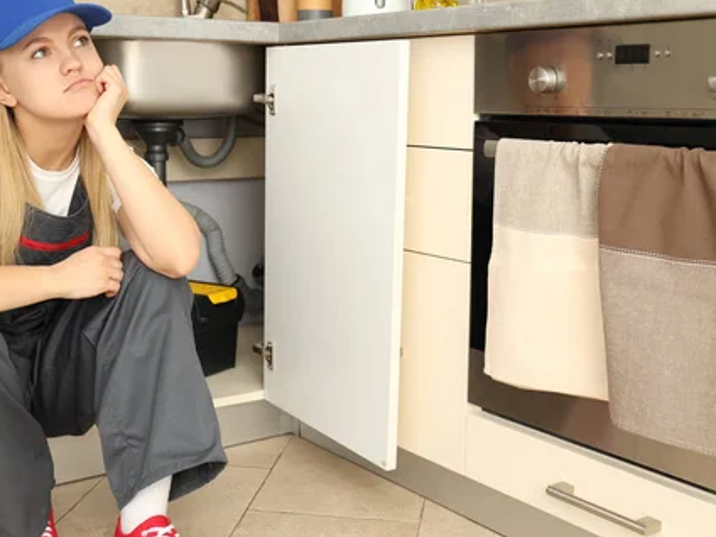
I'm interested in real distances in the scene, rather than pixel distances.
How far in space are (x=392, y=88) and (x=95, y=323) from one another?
1.87 ft

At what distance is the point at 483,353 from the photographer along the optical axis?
5.62 feet

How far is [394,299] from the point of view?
174cm

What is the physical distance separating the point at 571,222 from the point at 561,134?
0.44 ft

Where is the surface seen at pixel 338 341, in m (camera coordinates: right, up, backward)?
(-0.03, -0.13, -1.91)

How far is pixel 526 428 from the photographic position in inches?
66.6

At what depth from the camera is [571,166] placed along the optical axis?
149 cm

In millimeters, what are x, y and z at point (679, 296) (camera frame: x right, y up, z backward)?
(393, -34, -1359)

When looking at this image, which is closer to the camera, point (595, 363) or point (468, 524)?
point (595, 363)

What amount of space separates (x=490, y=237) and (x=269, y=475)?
0.70 m

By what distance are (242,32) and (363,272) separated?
508 millimetres

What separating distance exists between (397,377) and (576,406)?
312mm

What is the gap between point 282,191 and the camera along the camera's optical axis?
2.00 metres

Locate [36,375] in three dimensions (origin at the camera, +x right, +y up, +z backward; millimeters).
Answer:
(-493, -164, -1667)

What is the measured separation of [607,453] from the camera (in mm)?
1564

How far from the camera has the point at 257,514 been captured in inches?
74.6

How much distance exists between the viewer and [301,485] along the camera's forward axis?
6.64ft

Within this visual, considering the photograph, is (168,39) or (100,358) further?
(168,39)

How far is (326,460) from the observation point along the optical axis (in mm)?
2157

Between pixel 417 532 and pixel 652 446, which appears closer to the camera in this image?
pixel 652 446

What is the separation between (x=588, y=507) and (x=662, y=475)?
13 centimetres
